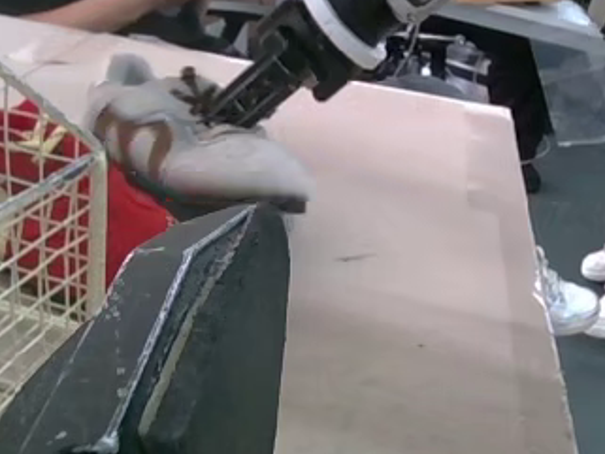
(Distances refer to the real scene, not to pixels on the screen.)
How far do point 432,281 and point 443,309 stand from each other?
0.03 meters

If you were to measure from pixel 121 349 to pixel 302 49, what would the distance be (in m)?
0.37

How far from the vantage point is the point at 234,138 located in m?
0.42

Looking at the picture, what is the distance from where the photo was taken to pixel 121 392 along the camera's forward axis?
0.06 metres

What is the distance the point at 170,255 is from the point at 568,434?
300 millimetres

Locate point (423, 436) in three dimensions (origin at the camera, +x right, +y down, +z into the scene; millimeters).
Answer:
(53, 90, 326)

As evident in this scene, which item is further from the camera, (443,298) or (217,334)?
(443,298)

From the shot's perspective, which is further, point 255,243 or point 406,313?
point 406,313

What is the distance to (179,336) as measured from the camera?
0.07 metres

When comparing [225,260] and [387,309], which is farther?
[387,309]

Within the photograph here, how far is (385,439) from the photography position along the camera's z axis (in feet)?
1.06

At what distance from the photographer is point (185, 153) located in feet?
1.35

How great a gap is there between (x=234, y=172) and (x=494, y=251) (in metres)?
0.18

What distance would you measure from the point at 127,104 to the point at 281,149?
9.3cm

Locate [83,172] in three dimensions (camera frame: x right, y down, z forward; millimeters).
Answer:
(-78, -20, 280)

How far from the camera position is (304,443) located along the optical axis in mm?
319

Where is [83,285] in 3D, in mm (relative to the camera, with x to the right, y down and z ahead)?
(-94, 25, 346)

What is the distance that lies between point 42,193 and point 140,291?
0.691ft

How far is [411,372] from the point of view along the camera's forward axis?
1.192 feet

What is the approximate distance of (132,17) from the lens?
0.94 m

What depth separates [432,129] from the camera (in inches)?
25.19
